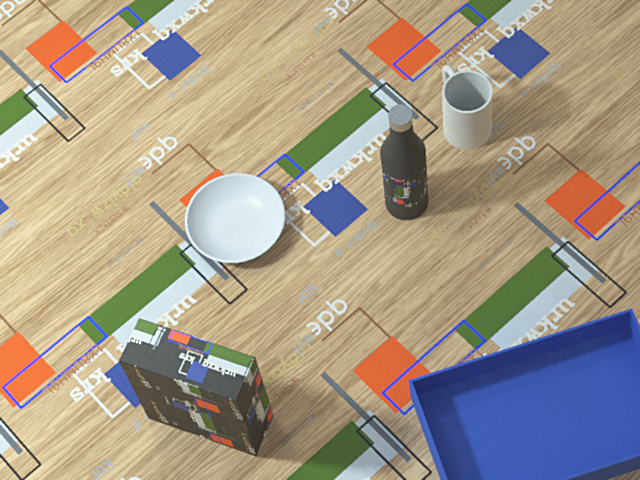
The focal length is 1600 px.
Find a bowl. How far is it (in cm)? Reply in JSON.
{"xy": [234, 218], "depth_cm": 221.8}
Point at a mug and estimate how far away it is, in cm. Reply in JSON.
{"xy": [466, 98], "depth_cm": 224.1}
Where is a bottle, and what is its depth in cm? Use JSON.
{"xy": [404, 167], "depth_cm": 207.1}
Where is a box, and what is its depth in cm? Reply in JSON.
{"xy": [198, 386], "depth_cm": 189.8}
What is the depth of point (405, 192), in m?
2.126
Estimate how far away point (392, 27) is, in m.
2.343
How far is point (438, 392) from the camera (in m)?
2.079
